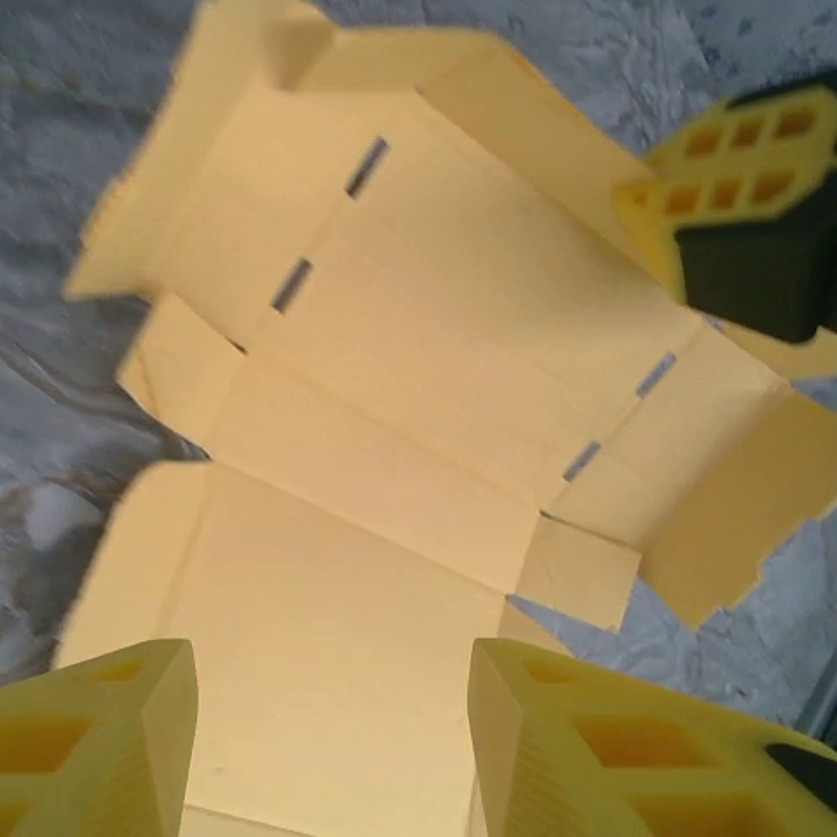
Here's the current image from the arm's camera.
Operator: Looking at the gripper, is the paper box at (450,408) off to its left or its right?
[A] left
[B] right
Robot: B
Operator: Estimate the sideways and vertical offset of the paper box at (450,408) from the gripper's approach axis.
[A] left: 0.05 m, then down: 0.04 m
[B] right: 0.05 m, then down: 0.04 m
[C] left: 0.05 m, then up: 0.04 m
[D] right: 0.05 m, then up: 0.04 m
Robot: B
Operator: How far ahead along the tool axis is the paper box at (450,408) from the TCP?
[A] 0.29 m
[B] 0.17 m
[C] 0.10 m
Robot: B
